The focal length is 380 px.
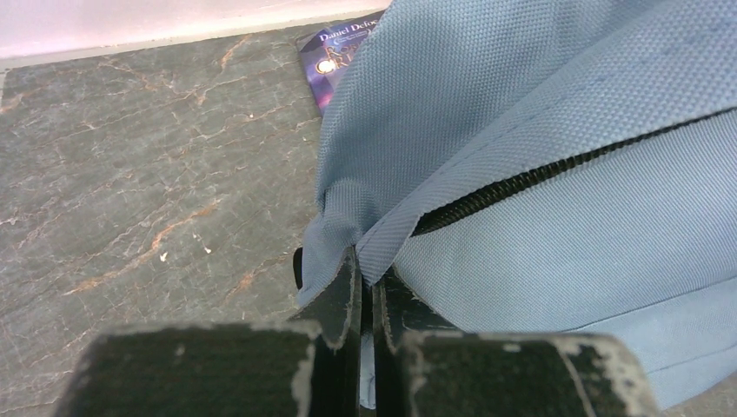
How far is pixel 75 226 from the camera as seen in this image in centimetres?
41.8

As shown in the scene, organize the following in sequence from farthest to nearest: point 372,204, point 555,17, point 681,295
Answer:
point 681,295 → point 372,204 → point 555,17

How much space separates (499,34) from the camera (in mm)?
107

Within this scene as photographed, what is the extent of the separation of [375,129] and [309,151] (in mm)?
360

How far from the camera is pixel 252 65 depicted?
527 mm

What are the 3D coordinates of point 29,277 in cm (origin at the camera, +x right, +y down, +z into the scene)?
(-36.5, 7.2, 39.3)

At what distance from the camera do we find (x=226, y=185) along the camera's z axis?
1.476 ft

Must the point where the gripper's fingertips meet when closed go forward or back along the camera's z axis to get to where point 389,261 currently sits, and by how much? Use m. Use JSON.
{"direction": "back", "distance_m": 0.040}

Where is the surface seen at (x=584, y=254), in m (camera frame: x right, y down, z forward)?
(0.094, 0.020, 0.168)

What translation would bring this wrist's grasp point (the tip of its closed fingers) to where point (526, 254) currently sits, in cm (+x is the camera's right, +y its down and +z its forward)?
(7.1, 0.2, 2.1)

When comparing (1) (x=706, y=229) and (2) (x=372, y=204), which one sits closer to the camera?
(2) (x=372, y=204)

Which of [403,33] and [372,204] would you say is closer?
[403,33]

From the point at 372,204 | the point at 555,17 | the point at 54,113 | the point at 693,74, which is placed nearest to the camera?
the point at 693,74

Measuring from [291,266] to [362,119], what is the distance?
31.5 centimetres

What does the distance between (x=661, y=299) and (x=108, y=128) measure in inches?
22.81

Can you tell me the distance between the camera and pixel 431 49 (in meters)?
0.111

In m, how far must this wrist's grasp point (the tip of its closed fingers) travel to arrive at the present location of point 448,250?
0.040

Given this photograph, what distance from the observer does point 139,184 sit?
443 millimetres

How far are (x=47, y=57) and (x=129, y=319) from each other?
1.317ft

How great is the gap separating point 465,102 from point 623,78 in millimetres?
46

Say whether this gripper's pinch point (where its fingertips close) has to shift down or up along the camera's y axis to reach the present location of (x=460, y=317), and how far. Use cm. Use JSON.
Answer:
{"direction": "down", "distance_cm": 3.2}

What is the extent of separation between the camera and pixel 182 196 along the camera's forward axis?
0.440 m

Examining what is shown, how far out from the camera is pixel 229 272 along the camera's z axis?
1.338 ft

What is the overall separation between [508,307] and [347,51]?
1.422 feet

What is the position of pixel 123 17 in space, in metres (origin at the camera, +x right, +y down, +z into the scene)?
(-0.347, -0.266, 0.514)

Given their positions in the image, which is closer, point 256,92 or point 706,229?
point 706,229

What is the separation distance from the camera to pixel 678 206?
0.158 m
